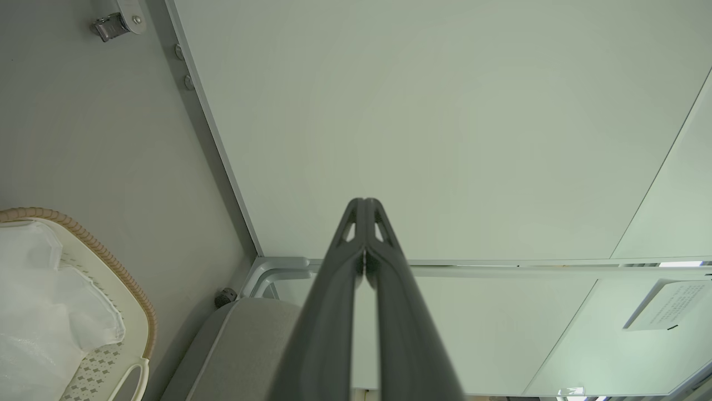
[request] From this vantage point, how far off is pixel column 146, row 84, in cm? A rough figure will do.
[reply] 56
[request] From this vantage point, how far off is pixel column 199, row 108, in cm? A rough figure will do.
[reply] 73
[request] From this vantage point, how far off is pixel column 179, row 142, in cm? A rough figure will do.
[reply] 66
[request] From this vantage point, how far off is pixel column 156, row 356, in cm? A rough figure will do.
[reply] 58
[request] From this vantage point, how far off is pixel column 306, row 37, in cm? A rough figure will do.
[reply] 55
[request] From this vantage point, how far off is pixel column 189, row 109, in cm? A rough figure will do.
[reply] 70
